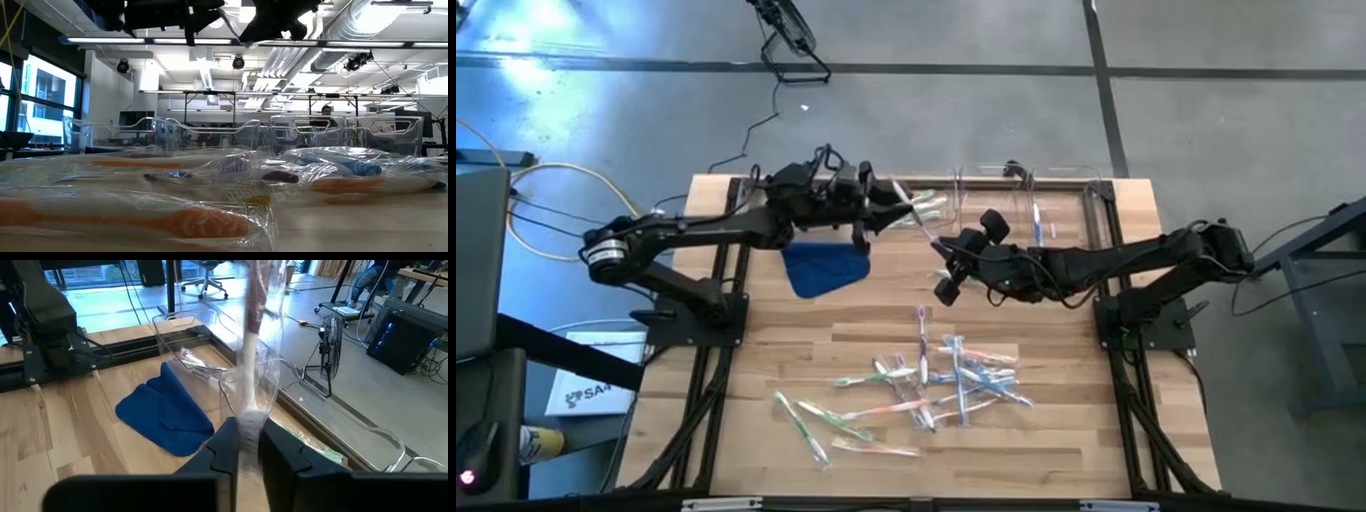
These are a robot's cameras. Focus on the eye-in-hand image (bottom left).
Operator: Does the blue cloth at x=165, y=411 lie on the left-hand or right-hand side of the gripper?
Robot: left
Operator: find the forward offset of the blue cloth at x=165, y=411 from the fingertips along the gripper's pointing direction
Robot: 29.6 centimeters
